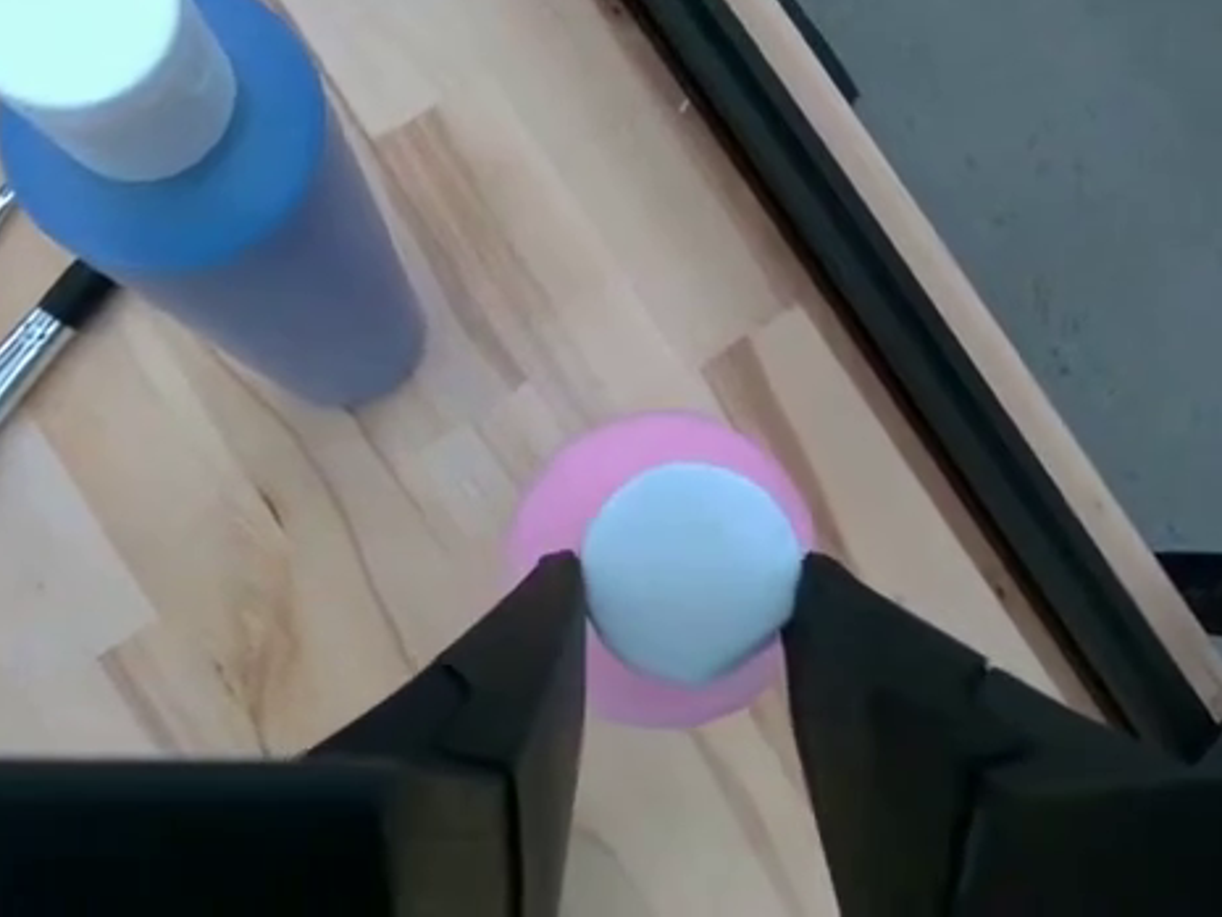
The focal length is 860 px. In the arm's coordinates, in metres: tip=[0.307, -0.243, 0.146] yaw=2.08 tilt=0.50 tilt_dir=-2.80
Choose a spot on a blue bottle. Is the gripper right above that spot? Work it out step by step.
Blue bottle: at (185, 172)
Going straight down, the gripper lands at: (686, 594)
Gap right in the image ~ -0.071 m
Gap up in the image ~ 0.060 m
Image right, in the arm's axes = (cos(yaw), sin(yaw)) = (cos(2.08), sin(2.08)) = (-0.487, 0.873)
Image up, in the arm's axes = (-sin(yaw), cos(yaw)) = (-0.873, -0.487)
Move = gap right * image right + gap up * image up = -0.071 * (-0.487, 0.873) + 0.060 * (-0.873, -0.487) = (-0.018, -0.091) m
New position = tip + move = (0.307, -0.243) + (-0.018, -0.091) = (0.289, -0.334) m
Length of the move = sqrt((-0.018)**2 + (-0.091)**2) = 0.093 m
Lined up (within 0.02 m)? 0.093 >= 0.02, so no
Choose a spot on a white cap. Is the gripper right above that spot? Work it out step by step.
White cap: at (90, 48)
Going straight down, the gripper lands at: (686, 594)
Gap right in the image ~ -0.074 m
Gap up in the image ~ 0.066 m
Image right, in the arm's axes = (cos(yaw), sin(yaw)) = (cos(2.08), sin(2.08)) = (-0.487, 0.873)
Image up, in the arm's axes = (-sin(yaw), cos(yaw)) = (-0.873, -0.487)
Move = gap right * image right + gap up * image up = -0.074 * (-0.487, 0.873) + 0.066 * (-0.873, -0.487) = (-0.022, -0.097) m
New position = tip + move = (0.307, -0.243) + (-0.022, -0.097) = (0.285, -0.340) m
Length of the move = sqrt((-0.022)**2 + (-0.097)**2) = 0.099 m
Lined up (within 0.02 m)? 0.099 >= 0.02, so no
